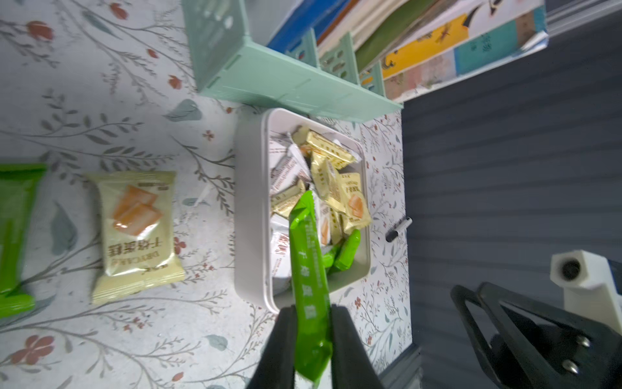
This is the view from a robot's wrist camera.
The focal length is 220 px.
**Depth of the floral table at (x=101, y=101) from the viewer (cm)? Format: JSON**
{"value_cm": 15.9}

**How far away does the storage box at (x=250, y=208) sit from the point where this was shot (cm)? Format: JSON**
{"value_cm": 20.6}

**What's the distance to the surface at (x=146, y=286) from the camera position (cm)? Format: JSON**
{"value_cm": 16.0}

**From the camera's viewpoint, is the surface at (x=383, y=335) closer in than the surface at (x=302, y=215)? Format: JSON**
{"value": false}

**What depth would a depth sensor at the camera report for the surface at (x=449, y=376) (cm)? Format: JSON**
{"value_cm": 52.9}

